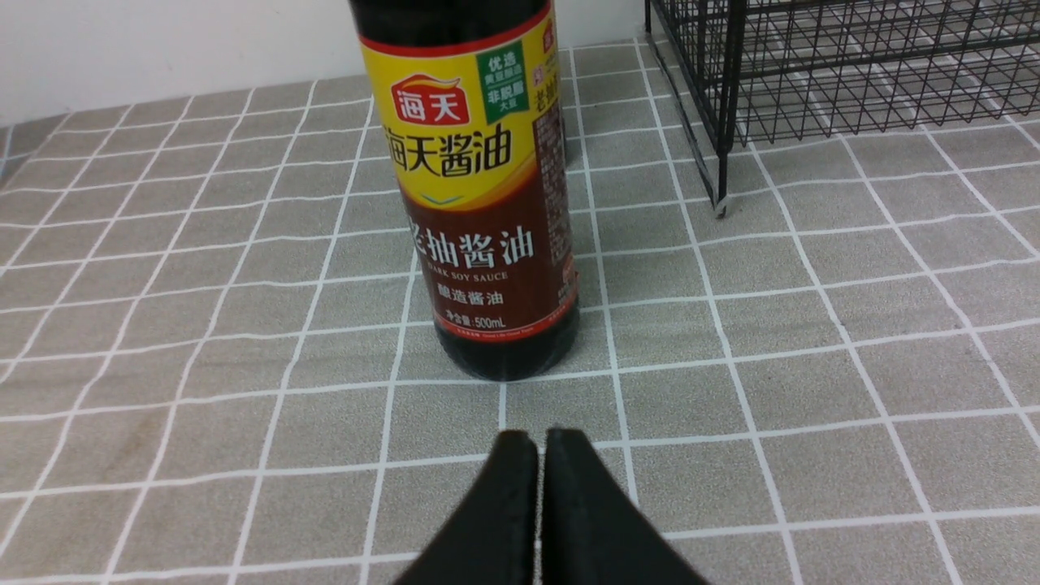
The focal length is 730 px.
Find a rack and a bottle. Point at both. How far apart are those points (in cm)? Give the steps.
Rack: pixel (799, 67), depth ≈ 47.8 cm
Bottle: pixel (460, 54), depth ≈ 21.1 cm
Gap in the image plane ≈ 21.3 cm
Depth gap = 47.8 - 21.1 = 26.7 cm
Total distance = √(gap in the image plane² + depth gap²) = √(21.3² + 26.7²) = 34.2 cm
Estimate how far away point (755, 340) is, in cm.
31.4
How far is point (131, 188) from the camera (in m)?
0.471
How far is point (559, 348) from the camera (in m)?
0.306
